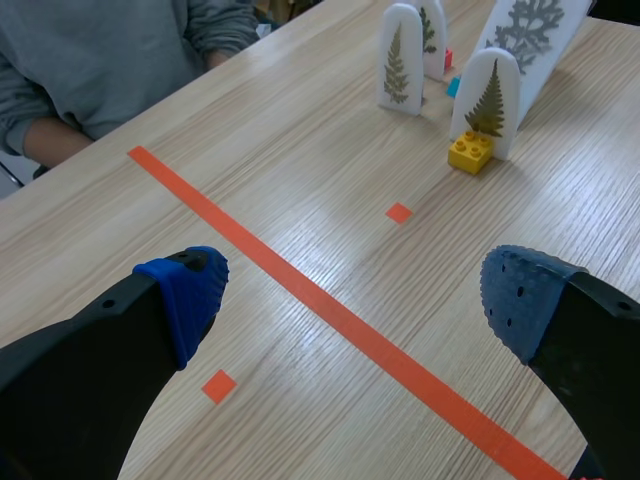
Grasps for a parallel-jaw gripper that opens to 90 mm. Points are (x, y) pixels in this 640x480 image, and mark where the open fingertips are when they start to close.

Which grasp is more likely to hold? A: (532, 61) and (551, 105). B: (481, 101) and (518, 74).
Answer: B

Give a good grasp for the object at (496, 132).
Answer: [[445, 77], [538, 90]]

